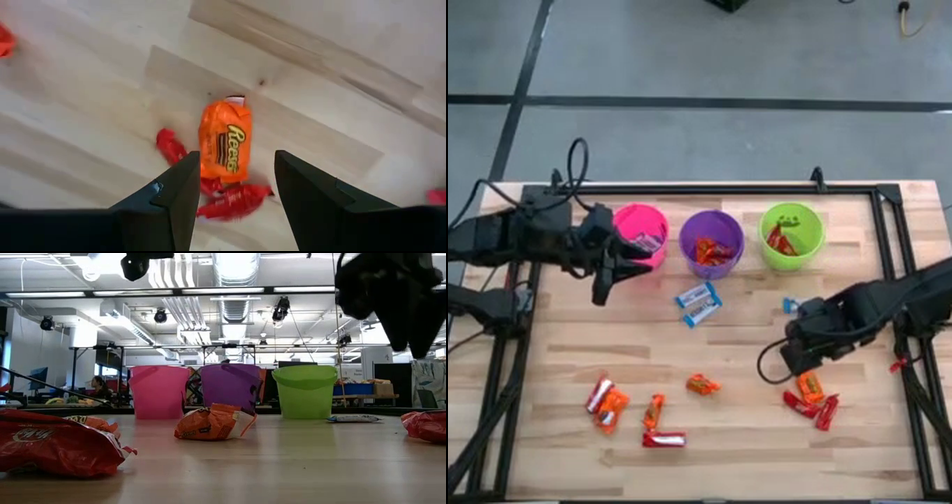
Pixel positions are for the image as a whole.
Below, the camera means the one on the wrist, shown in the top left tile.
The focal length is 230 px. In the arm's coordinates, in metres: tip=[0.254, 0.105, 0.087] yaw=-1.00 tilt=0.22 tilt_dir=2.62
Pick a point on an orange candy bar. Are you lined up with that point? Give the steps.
Orange candy bar: at (224, 148)
Spot straight below the gripper: (256, 99)
Gap right in the image ≈ -0.021 m
Gap up in the image ≈ -0.036 m
Image right, in the arm's axes = (cos(yaw), sin(yaw)) = (cos(-1.00), sin(-1.00)) = (0.540, -0.841)
Image up, in the arm's axes = (-sin(yaw), cos(yaw)) = (0.841, 0.540)
Move = gap right × image right + gap up × image up = -0.021 × (0.540, -0.841) + (-0.036) × (0.841, 0.540) = (-0.042, -0.002) m
Goal = tip + move = (0.254, 0.105) + (-0.042, -0.002) = (0.212, 0.103) m
Length of the move = √((-0.042)² + (-0.002)²) = 0.042 m
Lined up (within 0.02 m)? 0.042 ≥ 0.02, so no
